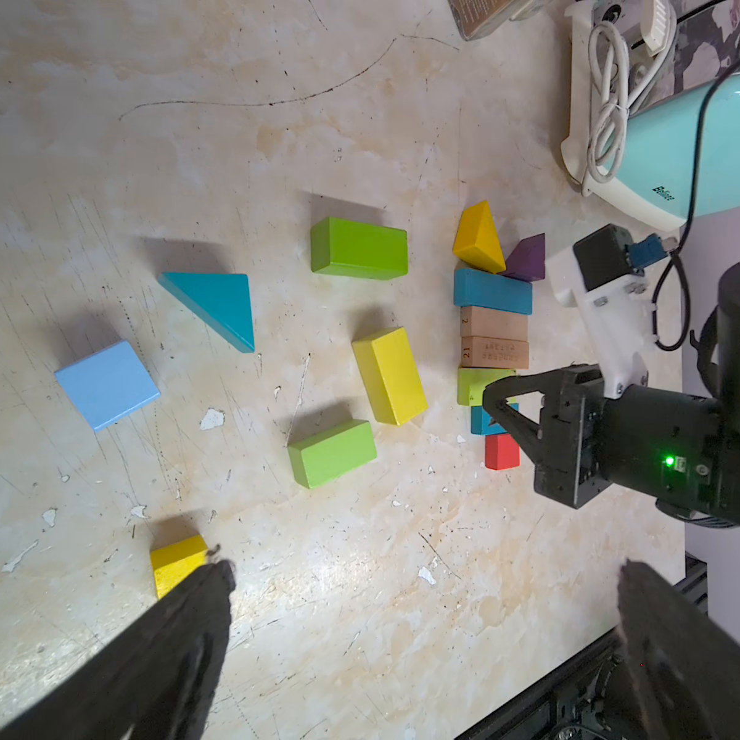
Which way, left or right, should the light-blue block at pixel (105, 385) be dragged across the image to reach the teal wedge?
right
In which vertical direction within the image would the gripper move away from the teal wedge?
down
